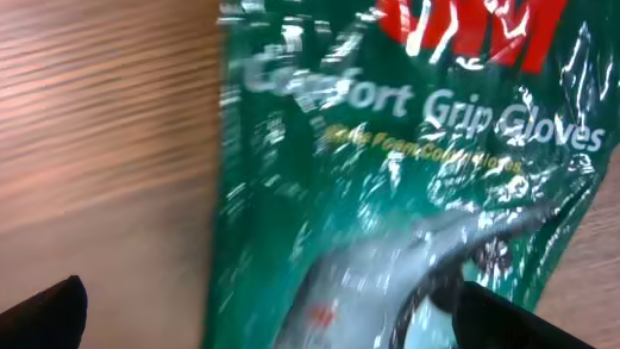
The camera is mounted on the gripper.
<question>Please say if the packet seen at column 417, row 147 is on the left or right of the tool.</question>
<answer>right</answer>
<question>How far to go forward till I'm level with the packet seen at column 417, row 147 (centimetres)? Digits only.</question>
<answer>4.6</answer>
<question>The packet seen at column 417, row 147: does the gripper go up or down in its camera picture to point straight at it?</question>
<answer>up</answer>
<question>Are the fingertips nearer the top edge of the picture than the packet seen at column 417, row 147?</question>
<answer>no</answer>
